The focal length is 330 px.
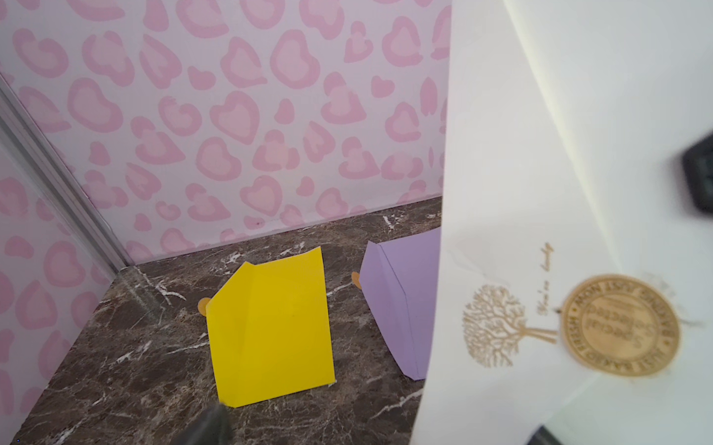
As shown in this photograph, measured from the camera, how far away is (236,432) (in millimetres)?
332

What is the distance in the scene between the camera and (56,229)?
524mm

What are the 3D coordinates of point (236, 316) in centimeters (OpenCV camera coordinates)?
(-15.9, 11.7, 43.7)

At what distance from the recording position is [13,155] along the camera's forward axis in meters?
0.478

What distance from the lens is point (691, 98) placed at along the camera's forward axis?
0.270 ft

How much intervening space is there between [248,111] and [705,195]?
0.529 m

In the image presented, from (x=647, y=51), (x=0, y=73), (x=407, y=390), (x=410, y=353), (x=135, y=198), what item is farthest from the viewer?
(x=135, y=198)

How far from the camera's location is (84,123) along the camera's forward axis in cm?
50.1

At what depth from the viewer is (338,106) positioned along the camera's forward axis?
1.729 ft

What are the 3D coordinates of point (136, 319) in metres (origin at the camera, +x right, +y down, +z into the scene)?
(-0.321, 0.134, 0.483)

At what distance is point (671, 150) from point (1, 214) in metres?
0.666

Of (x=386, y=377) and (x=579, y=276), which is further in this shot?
(x=386, y=377)

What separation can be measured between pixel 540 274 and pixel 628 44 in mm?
64

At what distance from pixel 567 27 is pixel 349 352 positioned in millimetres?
350

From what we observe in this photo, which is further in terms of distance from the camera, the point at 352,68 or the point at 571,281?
the point at 352,68

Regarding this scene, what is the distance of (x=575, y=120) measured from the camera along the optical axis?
0.099 m

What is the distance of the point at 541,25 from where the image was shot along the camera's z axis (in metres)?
0.106

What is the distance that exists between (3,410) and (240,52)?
20.57 inches

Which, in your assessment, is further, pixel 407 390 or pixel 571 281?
pixel 407 390

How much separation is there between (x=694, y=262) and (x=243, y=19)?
51.7 cm

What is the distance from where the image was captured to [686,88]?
83 millimetres

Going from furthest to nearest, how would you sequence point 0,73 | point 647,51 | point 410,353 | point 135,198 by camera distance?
1. point 135,198
2. point 0,73
3. point 410,353
4. point 647,51

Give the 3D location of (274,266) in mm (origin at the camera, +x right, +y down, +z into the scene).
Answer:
(-129, 65, 518)
